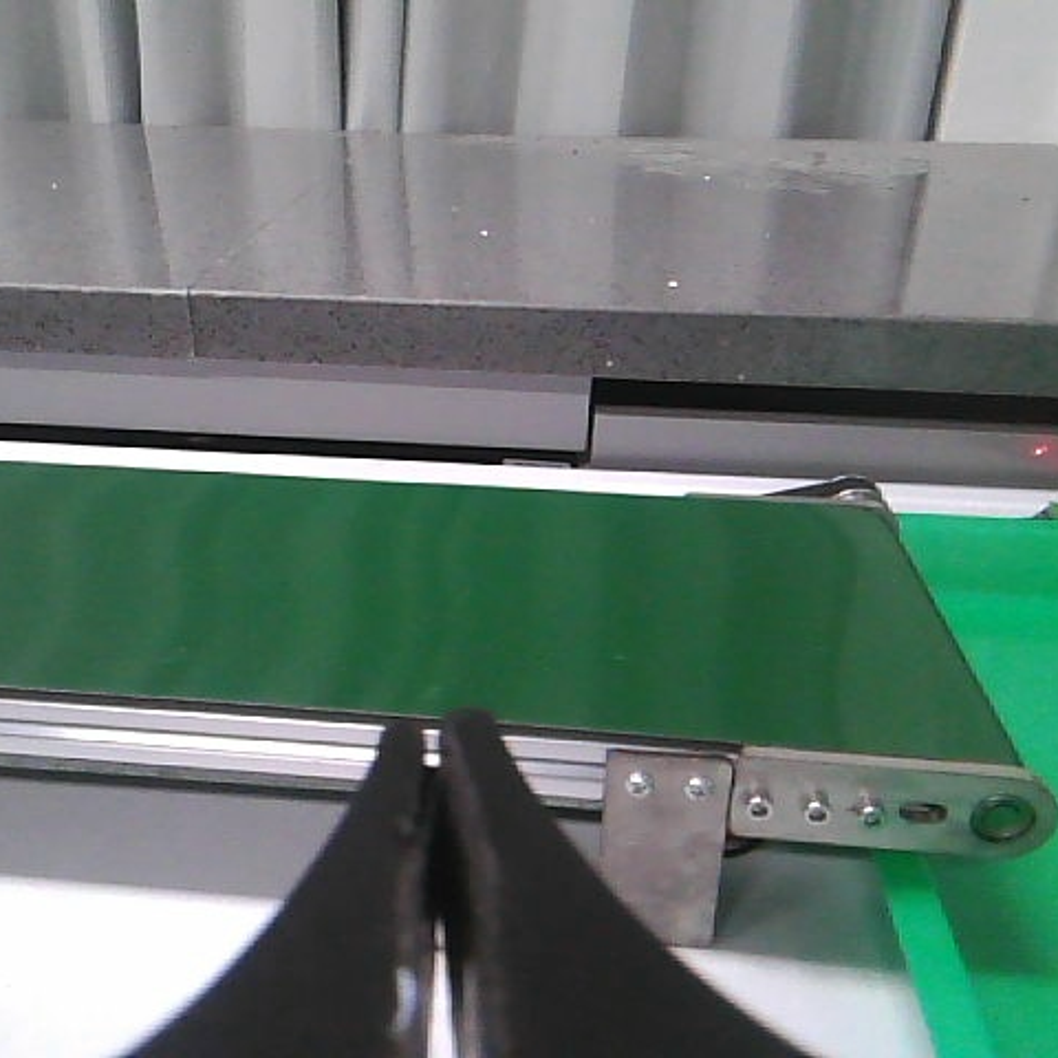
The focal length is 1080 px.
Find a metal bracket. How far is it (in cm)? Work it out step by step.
Location: (666, 799)
Endpoints: (603, 843), (721, 852)
Span in pixels = sqrt((721 - 603)^2 + (852 - 843)^2) = 118 px
Physical span: about 3.3 cm
Distance from the camera = focal length * physical span / span in pixels = 1080 * 3.3 / 118 = 30.2 cm
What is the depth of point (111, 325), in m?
0.611
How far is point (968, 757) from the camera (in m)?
0.292
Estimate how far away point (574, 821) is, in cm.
32.2
